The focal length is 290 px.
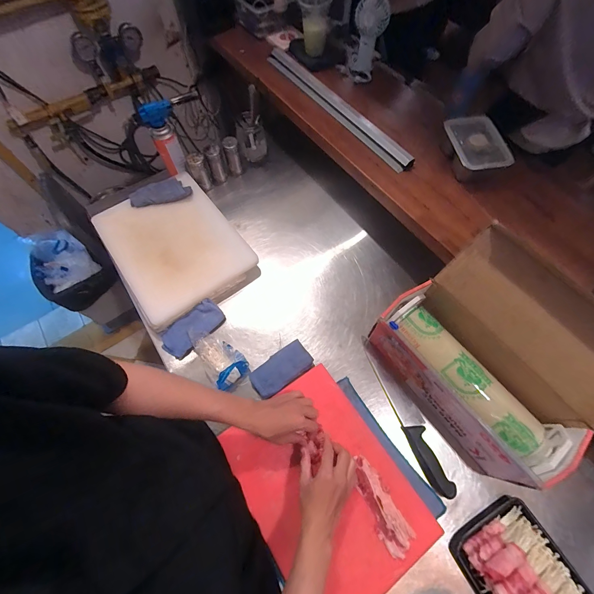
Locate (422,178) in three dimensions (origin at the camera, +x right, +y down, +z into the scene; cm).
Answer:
(29.9, -28.3, 70.2)

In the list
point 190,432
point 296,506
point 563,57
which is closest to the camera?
point 190,432

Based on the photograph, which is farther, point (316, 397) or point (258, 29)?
point (258, 29)

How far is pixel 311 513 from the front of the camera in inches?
18.56

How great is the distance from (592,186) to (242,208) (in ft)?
7.935

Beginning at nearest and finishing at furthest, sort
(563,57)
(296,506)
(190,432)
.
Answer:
1. (190,432)
2. (296,506)
3. (563,57)

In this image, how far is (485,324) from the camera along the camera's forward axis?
0.566 m

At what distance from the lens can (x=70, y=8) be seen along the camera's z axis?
0.838 meters

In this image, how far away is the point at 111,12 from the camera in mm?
883

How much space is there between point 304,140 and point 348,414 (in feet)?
2.881

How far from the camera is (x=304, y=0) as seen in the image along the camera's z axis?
2.667 feet

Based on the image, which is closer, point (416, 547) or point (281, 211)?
point (416, 547)

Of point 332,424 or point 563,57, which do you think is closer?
point 332,424

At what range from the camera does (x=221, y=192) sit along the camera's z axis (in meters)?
0.925

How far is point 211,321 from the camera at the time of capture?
0.725 metres

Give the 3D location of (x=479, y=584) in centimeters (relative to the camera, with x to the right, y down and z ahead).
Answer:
(30.6, 48.3, 49.3)

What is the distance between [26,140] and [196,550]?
1337 millimetres

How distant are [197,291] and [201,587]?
0.557m

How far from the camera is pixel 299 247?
82.9 centimetres

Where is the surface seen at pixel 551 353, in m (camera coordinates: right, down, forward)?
(0.433, 0.097, 0.500)

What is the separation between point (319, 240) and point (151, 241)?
46.2cm

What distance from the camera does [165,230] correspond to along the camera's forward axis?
0.816 metres

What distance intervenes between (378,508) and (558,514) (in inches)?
13.02
